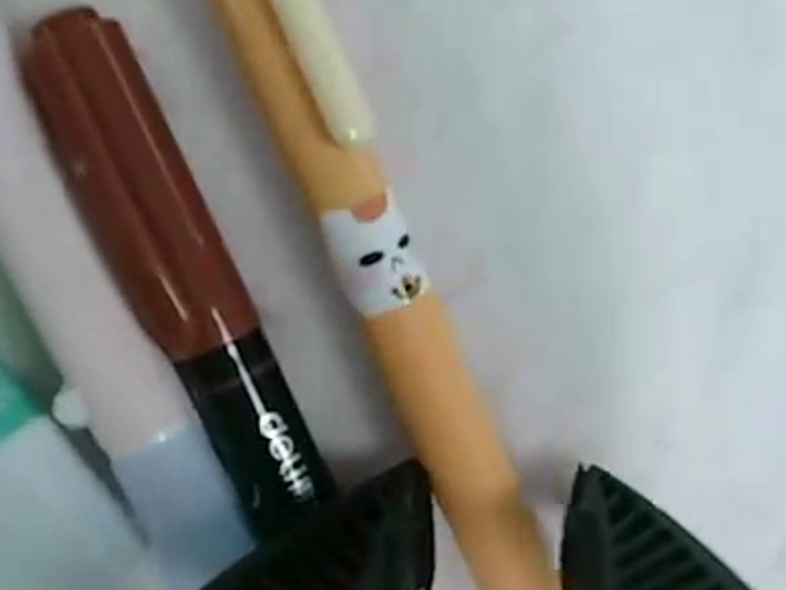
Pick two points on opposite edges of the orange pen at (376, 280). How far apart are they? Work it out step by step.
Physical span ≈ 1.2 cm
Opposite edges: (346, 294), (421, 261)
Apparent span = sqrt((421 - 346)^2 + (294 - 261)^2) = 82 px
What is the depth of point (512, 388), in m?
0.143
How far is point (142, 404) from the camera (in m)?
0.123
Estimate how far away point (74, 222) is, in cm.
12.0
